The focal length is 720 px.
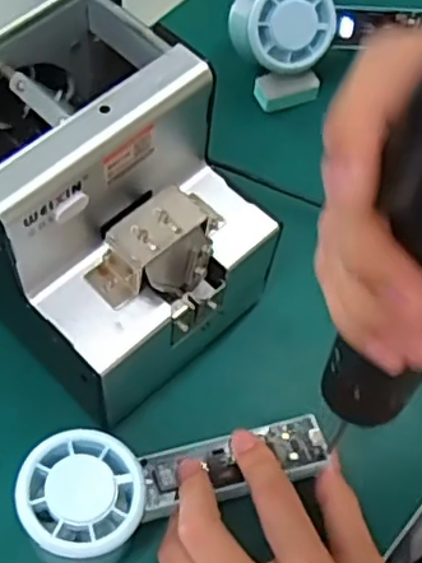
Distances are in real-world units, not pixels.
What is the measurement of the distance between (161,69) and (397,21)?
258 millimetres

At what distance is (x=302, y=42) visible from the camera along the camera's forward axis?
48.8cm

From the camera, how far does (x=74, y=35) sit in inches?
14.68

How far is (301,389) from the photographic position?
15.97 inches

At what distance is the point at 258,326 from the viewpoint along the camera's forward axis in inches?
16.57

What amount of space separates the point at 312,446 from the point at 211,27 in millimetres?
346

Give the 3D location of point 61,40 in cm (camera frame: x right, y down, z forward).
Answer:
(-7.7, -12.3, 36.9)

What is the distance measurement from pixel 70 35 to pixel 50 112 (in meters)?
0.061

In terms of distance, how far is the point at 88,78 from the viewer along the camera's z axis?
16.02 inches

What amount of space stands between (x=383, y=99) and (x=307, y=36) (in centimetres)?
31.9

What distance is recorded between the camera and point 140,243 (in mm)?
333

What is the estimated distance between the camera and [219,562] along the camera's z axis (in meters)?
0.295

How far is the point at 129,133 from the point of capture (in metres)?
0.318

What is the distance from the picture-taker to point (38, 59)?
0.366 m

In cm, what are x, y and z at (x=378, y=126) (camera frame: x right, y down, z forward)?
(4.1, -3.9, 18.9)

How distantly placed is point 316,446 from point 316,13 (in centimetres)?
28.2

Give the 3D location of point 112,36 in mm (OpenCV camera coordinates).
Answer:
(-50, -123, 366)
